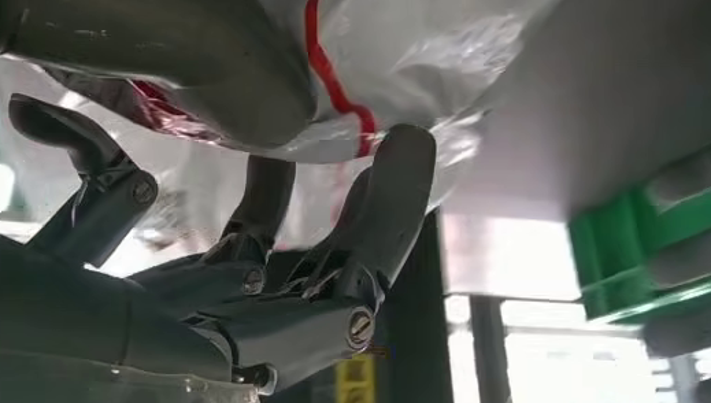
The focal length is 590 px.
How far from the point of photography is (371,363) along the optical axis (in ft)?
1.233

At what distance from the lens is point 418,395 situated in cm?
37.5

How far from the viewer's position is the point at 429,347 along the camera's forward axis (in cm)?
39.0

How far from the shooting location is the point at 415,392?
376 mm
